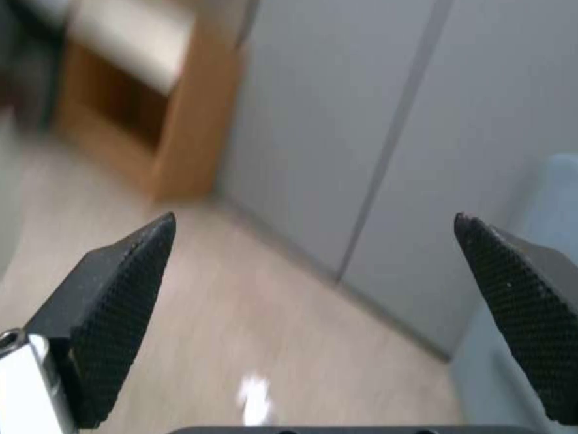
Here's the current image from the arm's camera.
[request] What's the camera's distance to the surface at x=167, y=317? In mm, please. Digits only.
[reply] 621
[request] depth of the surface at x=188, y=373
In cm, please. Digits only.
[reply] 53.8
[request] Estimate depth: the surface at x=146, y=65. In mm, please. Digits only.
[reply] 887
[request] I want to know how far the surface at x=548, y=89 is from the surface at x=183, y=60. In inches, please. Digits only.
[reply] 40.3
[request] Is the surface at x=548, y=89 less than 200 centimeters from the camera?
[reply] yes
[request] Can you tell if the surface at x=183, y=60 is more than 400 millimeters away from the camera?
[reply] yes
